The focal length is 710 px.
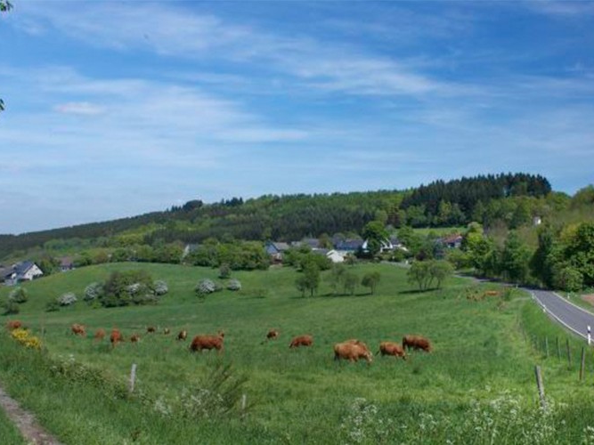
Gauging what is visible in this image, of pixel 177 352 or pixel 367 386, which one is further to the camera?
pixel 177 352

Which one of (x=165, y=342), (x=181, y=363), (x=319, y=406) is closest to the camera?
(x=319, y=406)

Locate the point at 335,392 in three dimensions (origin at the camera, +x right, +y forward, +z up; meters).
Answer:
(1.24, 22.80, -5.50)

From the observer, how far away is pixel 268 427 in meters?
15.7

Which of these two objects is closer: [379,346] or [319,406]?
[319,406]

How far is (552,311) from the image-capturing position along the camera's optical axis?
58.1 m

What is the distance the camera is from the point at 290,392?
73.5 ft

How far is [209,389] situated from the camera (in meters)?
17.7

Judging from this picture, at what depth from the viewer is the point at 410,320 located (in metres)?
56.6

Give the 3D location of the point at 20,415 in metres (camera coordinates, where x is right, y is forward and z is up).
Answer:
(-5.32, 14.18, -3.74)

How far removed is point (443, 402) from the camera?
64.9 ft

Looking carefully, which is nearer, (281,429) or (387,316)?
(281,429)

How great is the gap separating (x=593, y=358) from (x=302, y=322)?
4134cm

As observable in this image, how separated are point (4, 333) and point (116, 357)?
5967mm

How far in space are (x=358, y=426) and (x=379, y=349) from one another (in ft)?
76.8

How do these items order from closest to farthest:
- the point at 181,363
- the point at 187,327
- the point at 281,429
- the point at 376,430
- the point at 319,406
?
the point at 376,430, the point at 281,429, the point at 319,406, the point at 181,363, the point at 187,327

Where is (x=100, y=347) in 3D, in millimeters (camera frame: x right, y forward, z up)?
(-9916, 36727, -6335)

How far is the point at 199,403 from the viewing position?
16.4 metres

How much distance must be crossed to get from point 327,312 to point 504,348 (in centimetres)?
4531

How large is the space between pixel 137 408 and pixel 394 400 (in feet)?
27.9

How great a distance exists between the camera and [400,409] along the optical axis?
1806 centimetres

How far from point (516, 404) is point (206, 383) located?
35.4ft

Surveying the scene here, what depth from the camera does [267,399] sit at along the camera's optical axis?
70.0ft
